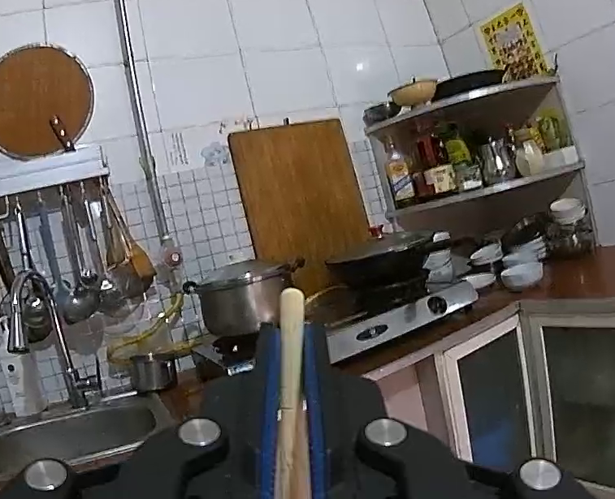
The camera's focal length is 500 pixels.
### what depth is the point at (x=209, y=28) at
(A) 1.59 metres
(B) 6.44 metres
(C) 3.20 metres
(A) 1.59 metres

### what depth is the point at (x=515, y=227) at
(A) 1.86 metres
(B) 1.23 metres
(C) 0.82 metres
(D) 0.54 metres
(A) 1.86 metres

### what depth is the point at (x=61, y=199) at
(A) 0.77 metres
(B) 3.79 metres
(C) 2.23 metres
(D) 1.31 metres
(D) 1.31 metres

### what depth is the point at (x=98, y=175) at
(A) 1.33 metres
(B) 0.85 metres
(A) 1.33 metres

